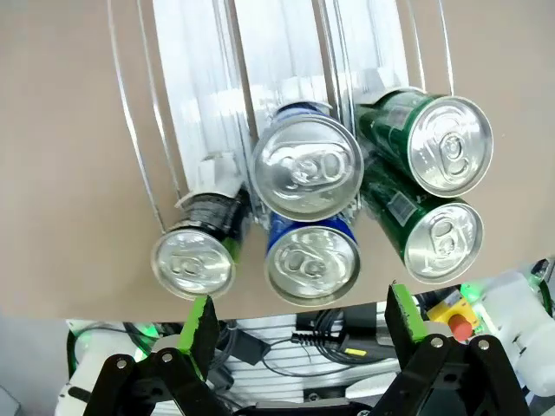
object width the lone Pepsi can: 50 millimetres.
the lone Pepsi can distance from viewpoint: 161 millimetres.
